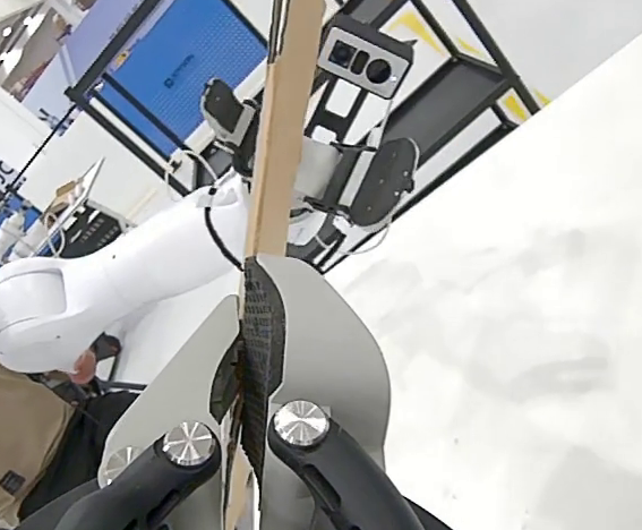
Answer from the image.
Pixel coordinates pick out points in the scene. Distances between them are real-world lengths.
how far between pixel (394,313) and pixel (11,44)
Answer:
Close to 594.7 cm.
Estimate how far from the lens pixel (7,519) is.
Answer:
Roughly 94.9 cm from the viewpoint.
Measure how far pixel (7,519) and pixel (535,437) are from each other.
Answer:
Around 101.0 cm, point to point.
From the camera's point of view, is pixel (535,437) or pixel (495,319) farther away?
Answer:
Pixel (495,319) is deeper.
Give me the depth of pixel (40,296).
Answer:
I'd say 53.9 cm.
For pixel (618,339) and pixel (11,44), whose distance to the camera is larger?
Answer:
That would be pixel (11,44).
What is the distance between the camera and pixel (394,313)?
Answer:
The depth is 57.0 cm.
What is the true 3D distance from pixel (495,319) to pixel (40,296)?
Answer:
About 44.6 cm apart.
